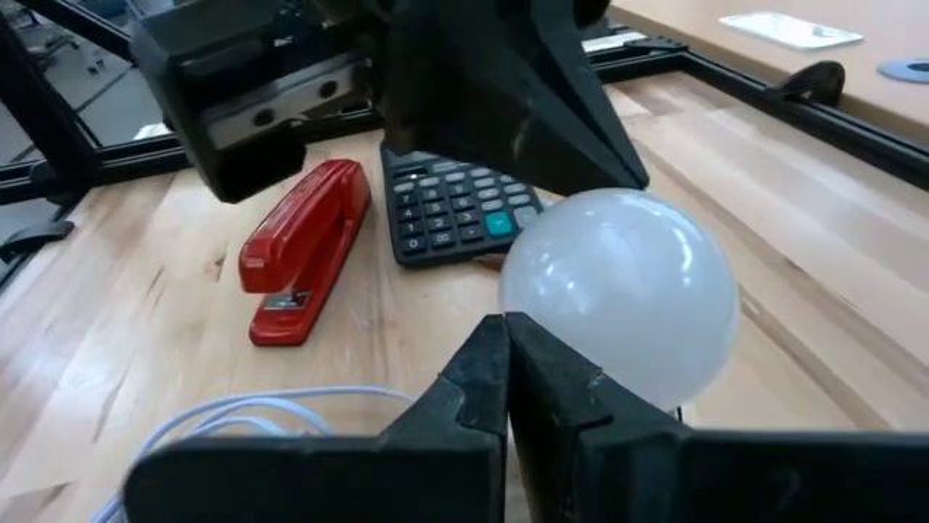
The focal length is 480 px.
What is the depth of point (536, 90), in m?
0.13
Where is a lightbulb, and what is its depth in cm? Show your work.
Position in the image: (617, 275)
Edge pixels: (535, 223), (731, 348)
Apparent size = sqrt((731 - 535)^2 + (348 - 223)^2) = 232 px
Actual size ≈ 6.0 cm
Depth = focal length * actual size / apparent size = 480 * 6.0 / 232 = 12.4 cm
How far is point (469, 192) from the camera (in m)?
0.38
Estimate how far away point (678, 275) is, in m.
0.12
